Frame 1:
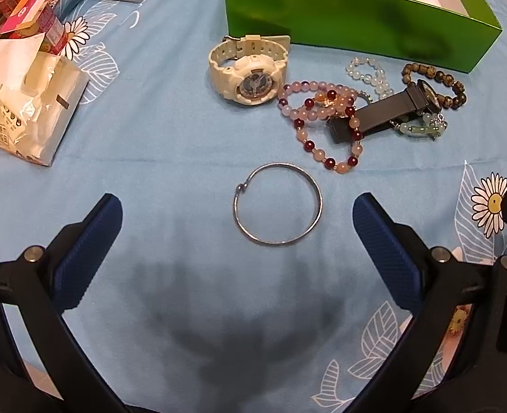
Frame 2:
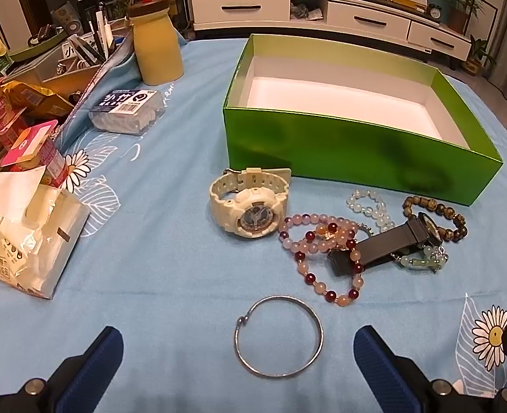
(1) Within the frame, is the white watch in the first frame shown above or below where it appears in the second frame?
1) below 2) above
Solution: 2
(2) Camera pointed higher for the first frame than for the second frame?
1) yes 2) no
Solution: 2
